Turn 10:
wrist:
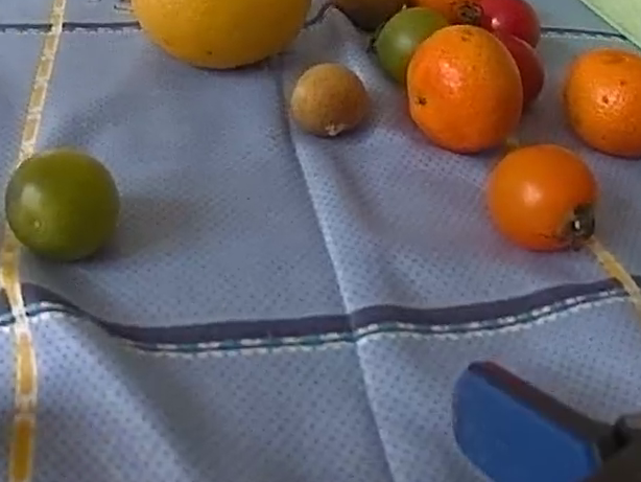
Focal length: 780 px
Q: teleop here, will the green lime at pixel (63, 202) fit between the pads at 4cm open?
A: Yes
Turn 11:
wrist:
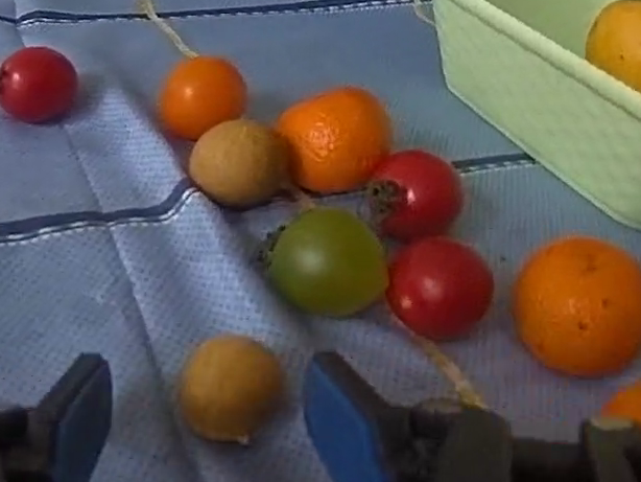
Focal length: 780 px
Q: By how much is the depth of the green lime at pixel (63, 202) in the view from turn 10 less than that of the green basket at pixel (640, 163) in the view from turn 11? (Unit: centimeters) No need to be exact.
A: 6
